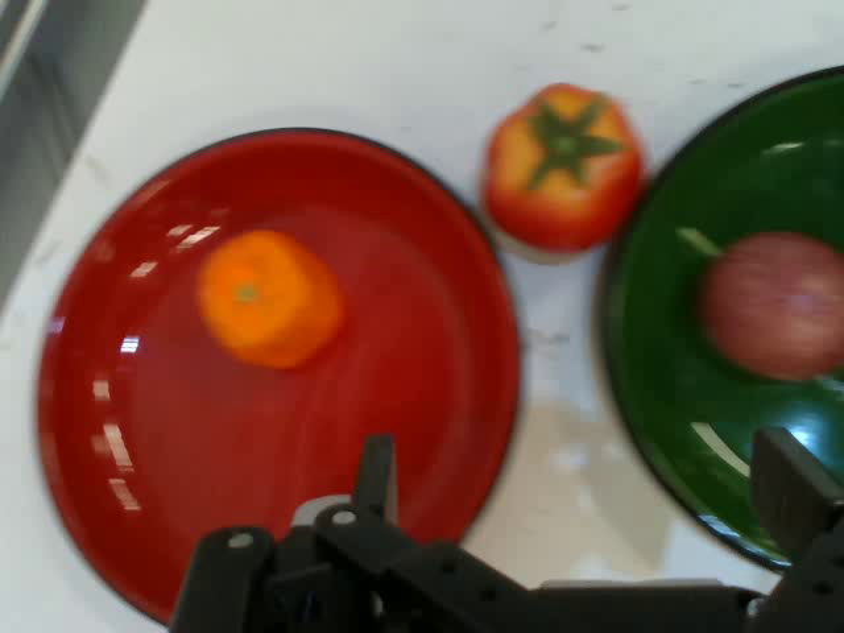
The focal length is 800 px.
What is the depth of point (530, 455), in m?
0.381
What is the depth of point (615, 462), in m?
0.372
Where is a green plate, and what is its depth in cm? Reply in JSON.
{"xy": [762, 170], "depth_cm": 37.7}
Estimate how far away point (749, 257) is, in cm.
32.5
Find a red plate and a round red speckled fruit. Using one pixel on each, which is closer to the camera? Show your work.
Red plate: at (174, 441), depth ≈ 41.8 cm
Round red speckled fruit: at (772, 306), depth ≈ 31.8 cm
Compare the depths: 31.8 < 41.8
Closer to the camera: round red speckled fruit
